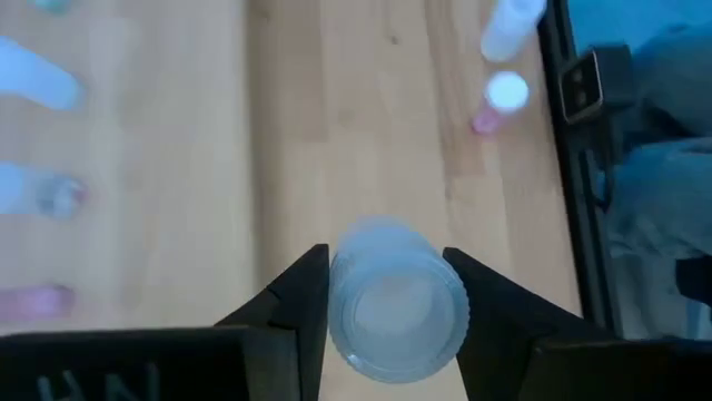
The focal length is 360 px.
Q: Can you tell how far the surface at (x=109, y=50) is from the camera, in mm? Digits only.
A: 283
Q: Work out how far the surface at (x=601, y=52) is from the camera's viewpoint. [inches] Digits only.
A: 9.8
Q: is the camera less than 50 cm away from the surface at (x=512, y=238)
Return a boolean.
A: true
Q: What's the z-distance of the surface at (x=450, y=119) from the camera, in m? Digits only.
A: 0.307
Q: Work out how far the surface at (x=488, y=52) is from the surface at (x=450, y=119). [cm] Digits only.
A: 6.5
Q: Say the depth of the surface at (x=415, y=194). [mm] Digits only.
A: 299
